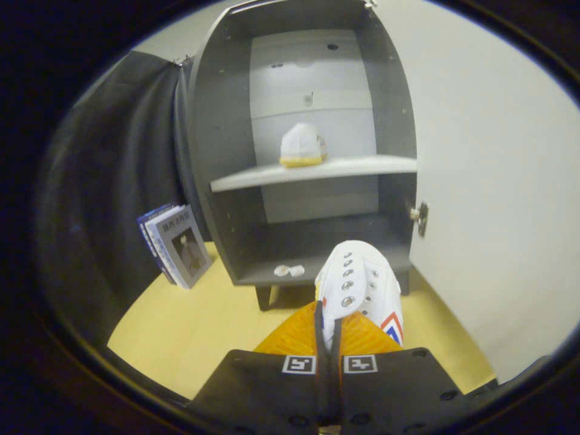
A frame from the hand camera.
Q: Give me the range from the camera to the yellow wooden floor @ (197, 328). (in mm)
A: around 366 millimetres
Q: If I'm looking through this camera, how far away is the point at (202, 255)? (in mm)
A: around 611 millimetres
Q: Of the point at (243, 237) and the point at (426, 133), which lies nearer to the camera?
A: the point at (426, 133)
